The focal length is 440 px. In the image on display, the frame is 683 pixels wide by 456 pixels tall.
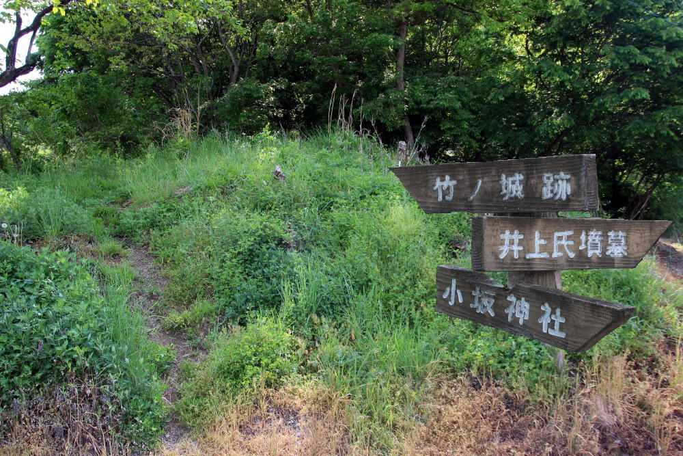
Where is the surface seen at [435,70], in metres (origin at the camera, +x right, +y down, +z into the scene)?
(2.16, -3.61, 10.16)

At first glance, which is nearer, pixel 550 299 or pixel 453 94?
pixel 550 299

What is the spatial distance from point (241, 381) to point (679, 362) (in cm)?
306

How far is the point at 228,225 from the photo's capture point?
4.63 metres

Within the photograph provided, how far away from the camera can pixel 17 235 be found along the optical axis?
13.6ft

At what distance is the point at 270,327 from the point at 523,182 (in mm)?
2108

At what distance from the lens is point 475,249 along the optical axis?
2.15 metres

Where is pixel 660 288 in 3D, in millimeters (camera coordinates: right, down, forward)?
(2862, 545, 3959)

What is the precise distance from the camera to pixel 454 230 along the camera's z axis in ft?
16.2

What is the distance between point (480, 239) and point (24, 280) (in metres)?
3.25

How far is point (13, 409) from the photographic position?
103 inches

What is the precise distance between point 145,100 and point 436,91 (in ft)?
20.2

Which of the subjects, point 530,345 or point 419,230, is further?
point 419,230

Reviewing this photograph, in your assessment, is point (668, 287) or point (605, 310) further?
point (668, 287)

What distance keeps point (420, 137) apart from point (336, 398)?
726 cm

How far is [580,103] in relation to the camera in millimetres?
8477

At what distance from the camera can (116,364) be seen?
2.82 metres

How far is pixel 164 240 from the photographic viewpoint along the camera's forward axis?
4902 mm

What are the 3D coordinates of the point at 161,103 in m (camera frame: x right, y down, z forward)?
(-4.10, -2.83, 10.05)

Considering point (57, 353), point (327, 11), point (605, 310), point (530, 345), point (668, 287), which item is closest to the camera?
point (605, 310)

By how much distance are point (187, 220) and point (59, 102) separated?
5103mm

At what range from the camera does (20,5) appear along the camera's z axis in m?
6.07

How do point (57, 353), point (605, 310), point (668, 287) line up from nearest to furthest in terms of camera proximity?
point (605, 310)
point (57, 353)
point (668, 287)
